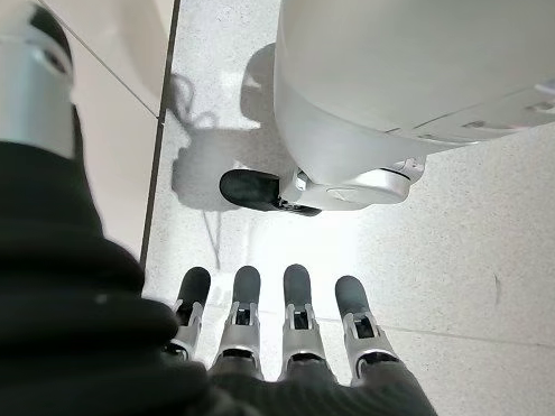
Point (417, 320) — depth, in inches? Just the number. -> 25
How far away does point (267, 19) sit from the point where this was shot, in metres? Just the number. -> 0.64
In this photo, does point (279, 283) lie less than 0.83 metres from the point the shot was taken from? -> Yes
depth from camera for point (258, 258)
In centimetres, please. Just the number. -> 61
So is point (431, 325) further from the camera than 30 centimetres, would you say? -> Yes
